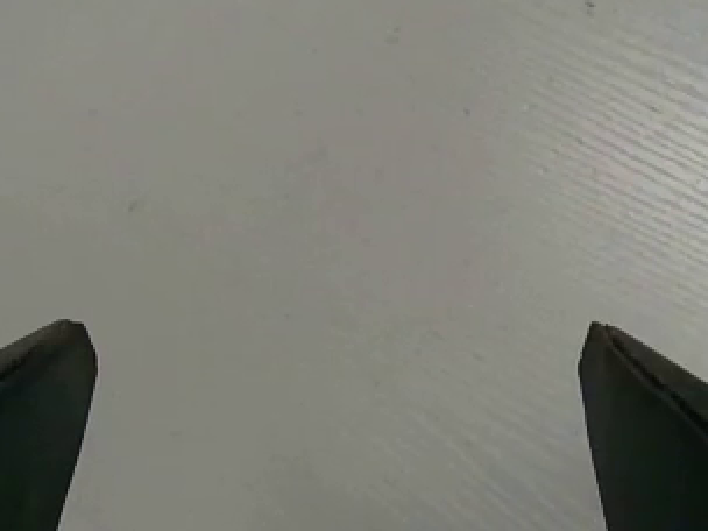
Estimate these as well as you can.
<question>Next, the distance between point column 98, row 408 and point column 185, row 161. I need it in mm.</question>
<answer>101 mm</answer>
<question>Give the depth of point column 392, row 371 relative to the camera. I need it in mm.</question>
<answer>306 mm</answer>
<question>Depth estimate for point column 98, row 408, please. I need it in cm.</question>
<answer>35.4 cm</answer>
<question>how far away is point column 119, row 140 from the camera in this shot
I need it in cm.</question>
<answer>37.0 cm</answer>
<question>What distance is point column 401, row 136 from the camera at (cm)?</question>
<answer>31.7 cm</answer>
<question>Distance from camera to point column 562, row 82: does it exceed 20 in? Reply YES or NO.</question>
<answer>NO</answer>
